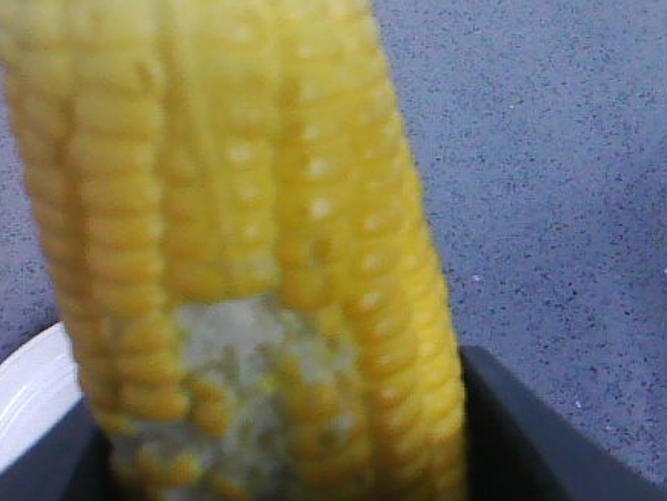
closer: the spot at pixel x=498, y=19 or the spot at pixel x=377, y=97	spot at pixel x=377, y=97
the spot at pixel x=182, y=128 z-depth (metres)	0.08
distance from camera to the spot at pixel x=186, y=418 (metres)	0.09
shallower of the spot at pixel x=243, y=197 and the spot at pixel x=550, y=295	spot at pixel x=243, y=197
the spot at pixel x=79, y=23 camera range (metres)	0.07
